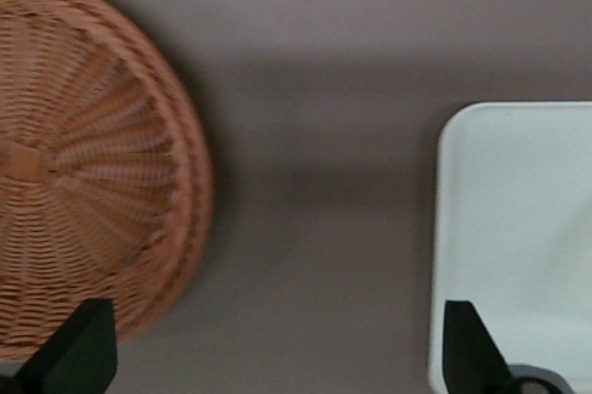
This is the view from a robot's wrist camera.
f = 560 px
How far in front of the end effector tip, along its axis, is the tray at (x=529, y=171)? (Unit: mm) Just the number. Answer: 264
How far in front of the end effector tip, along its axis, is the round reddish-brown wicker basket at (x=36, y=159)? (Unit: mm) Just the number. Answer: 259
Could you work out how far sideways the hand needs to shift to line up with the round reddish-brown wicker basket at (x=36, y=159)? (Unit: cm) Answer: left 20.5
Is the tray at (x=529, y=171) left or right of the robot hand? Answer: right
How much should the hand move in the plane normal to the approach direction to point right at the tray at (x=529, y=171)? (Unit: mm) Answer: right 172; down 25
